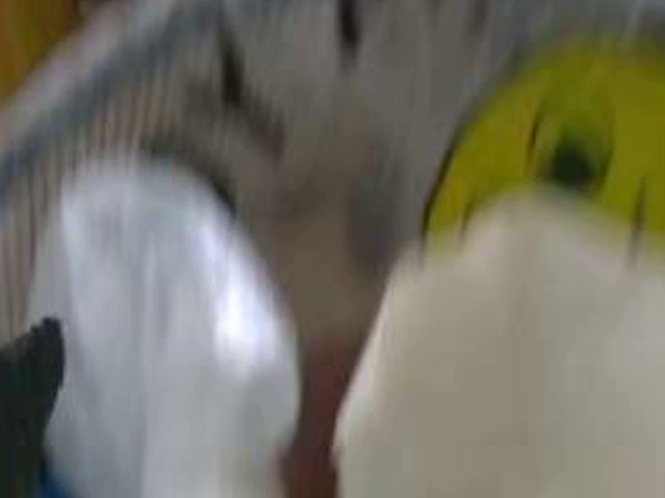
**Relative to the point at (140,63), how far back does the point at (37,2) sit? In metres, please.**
Around 1.41 m.

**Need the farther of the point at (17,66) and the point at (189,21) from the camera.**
The point at (17,66).

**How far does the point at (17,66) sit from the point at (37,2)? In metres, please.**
Around 0.12 m.

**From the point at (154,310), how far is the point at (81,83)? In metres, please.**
Around 0.05 m.

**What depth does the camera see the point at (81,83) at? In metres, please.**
Around 0.17 m.

